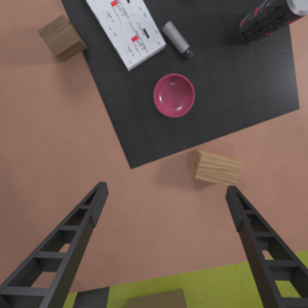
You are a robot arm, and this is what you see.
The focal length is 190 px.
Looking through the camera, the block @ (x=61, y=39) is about 31.9 centimeters away.
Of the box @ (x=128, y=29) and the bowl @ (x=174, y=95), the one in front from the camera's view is the box.
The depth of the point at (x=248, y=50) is 38.2 centimeters.
